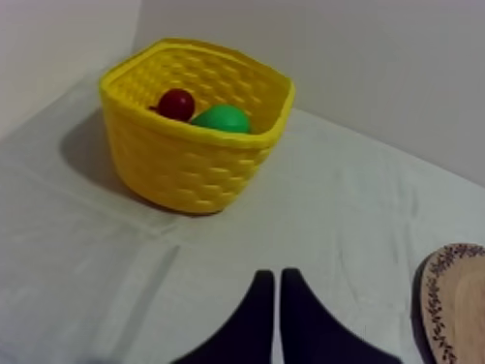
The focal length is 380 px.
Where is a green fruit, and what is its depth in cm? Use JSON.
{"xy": [223, 119], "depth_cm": 41.1}
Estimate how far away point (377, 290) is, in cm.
36.0
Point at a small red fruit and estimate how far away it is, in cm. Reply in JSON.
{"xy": [177, 105], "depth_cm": 42.6}
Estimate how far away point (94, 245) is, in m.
0.312
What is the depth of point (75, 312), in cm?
25.5
